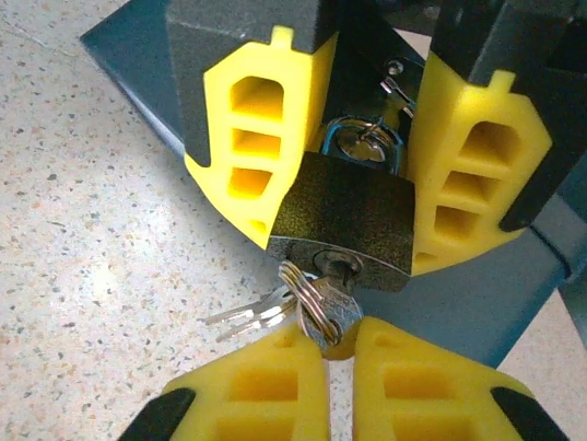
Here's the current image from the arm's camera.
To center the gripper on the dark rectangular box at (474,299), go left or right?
From what I can see, right.

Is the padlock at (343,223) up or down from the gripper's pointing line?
In gripper coordinates, the vertical direction toward the padlock at (343,223) is up.

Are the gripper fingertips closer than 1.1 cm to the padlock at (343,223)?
No.

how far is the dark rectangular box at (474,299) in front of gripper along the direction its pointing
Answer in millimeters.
Roughly 37 mm.

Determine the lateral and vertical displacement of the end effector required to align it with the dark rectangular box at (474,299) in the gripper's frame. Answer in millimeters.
You'd move 43 mm to the right and 21 mm down.

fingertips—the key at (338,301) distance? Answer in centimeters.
Around 1.1 cm, I'd say.

